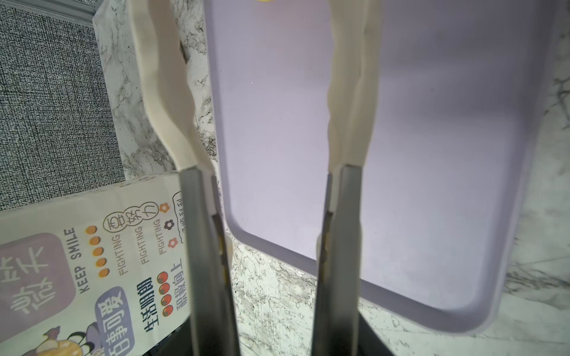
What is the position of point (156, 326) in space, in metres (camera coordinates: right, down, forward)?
(-0.166, 0.201, 0.275)

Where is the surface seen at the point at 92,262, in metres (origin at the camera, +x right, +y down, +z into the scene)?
(-0.200, 0.094, 0.216)

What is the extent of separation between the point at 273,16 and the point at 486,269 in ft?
0.831

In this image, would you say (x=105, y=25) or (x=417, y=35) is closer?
(x=417, y=35)

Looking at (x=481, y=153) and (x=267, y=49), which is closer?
(x=481, y=153)

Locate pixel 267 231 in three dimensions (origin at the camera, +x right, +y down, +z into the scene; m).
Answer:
(-0.012, 0.072, 0.254)

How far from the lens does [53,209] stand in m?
0.200

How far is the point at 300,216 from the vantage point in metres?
0.216

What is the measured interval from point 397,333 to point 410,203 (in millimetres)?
119

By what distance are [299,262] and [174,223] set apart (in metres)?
0.188

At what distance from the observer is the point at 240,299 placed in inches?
12.91

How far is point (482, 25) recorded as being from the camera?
11.3 centimetres

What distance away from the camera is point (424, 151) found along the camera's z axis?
0.460ft

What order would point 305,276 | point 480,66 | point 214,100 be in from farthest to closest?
point 214,100 > point 305,276 > point 480,66

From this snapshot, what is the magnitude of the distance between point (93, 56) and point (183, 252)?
627 mm

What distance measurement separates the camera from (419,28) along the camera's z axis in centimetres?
13.0

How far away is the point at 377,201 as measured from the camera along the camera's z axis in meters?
0.165

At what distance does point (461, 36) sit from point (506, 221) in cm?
11.0

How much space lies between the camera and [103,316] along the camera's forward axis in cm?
22.4

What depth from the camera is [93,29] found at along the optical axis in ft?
1.846

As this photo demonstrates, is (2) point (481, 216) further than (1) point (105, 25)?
No

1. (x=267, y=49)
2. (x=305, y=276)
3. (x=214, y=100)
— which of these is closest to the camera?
(x=267, y=49)

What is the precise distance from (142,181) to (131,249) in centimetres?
8.2
